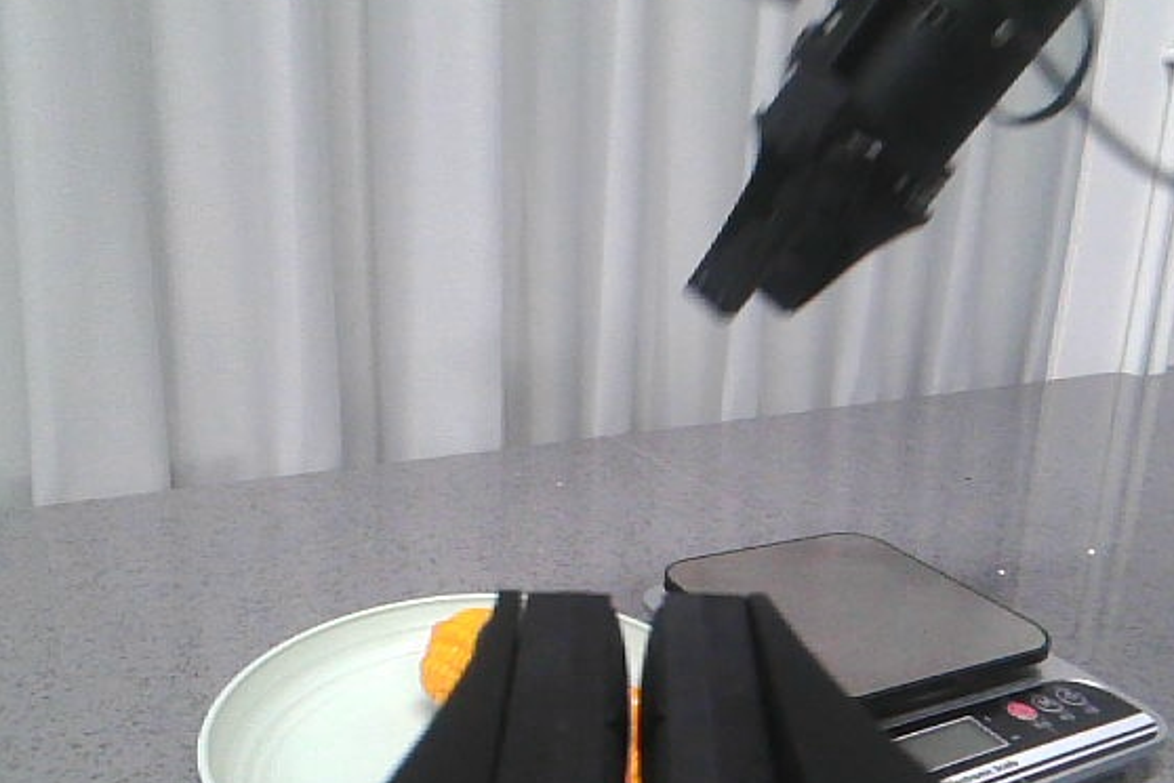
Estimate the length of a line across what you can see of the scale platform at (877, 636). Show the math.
True span ≈ 19.7 cm
Edge pixels: (737, 551), (1102, 773)
Span in pixels = √((1102 − 737)² + (773 − 551)²) = 427 px
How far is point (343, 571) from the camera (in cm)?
58.5
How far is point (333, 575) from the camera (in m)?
0.578
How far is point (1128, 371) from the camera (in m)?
1.225
